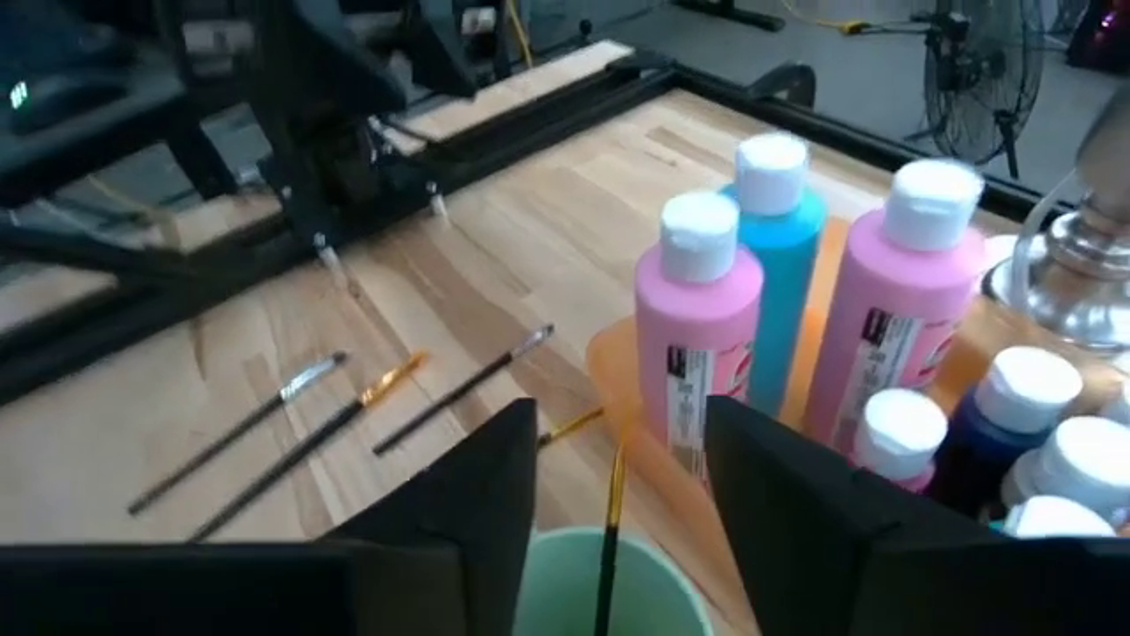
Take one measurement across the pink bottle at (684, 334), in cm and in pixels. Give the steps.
Physical size ≈ 4.5 cm
Endpoints: (638, 334), (753, 334)
Size in pixels = 753 − 638 = 115 px
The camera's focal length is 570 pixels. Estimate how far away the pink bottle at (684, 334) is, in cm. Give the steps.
Distance = focal length × physical size ÷ size in pixels = 570 × 4.5 ÷ 115 = 22.3 cm
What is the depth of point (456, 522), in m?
0.061
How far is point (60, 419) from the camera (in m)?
0.406
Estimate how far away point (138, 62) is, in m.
0.742
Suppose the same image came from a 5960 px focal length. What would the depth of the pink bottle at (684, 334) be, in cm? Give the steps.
Distance = focal length × physical size ÷ size in pixels = 5960 × 4.5 ÷ 115 = 233.2 cm
